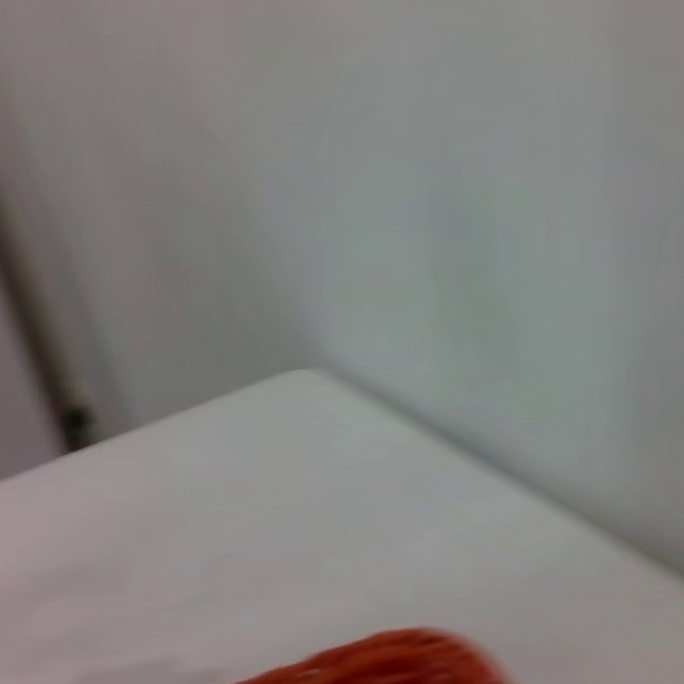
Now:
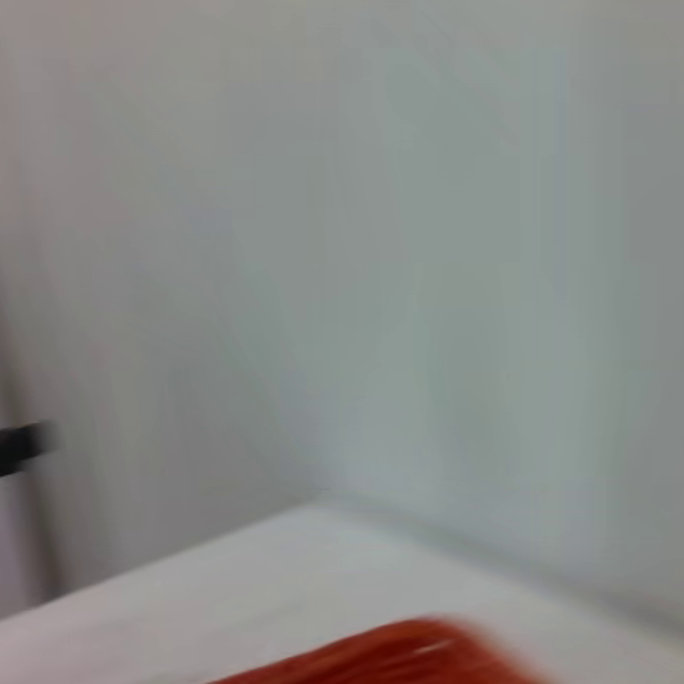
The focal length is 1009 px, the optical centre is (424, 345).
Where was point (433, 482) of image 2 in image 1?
[455, 383]
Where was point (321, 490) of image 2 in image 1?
[332, 365]
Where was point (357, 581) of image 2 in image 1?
[365, 487]
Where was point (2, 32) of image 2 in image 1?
out of view
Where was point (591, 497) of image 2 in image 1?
[637, 438]
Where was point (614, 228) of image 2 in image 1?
out of view
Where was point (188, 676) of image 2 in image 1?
[175, 600]
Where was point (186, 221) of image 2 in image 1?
[176, 42]
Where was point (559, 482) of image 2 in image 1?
[601, 414]
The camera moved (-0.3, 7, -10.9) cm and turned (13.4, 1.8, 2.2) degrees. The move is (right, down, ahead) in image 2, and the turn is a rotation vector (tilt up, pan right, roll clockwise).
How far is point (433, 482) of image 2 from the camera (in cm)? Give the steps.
Same point in image 1: (455, 383)
Lens distortion: small
Without the rotation = (455, 383) rotated by (-13.4, -1.8, -2.2) degrees = (430, 625)
Disparity in y = 625 - 482 = 143 px
Pixels from centre = 625 - 345 = 280 px
Depth = (focal length × move down - pixels from centre × move ahead) / disparity = (1009 × 7 - 280 × (-10.9)) / 143 = (7063 - (-3052)) / 143 = 10115 / 143 = 70.7 cm
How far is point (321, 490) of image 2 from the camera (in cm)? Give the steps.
Same point in image 1: (332, 365)
Lens distortion: small
Without the rotation = (332, 365) rotated by (-13.4, -1.8, -2.2) degrees = (302, 611)
Disparity in y = 611 - 490 = 121 px
Pixels from centre = 611 - 345 = 266 px
Depth = (focal length × move down - pixels from centre × move ahead) / disparity = (1009 × 7 - 266 × (-10.9)) / 121 = (7063 - (-2899.4)) / 121 = 9962.4 / 121 = 82.3 cm
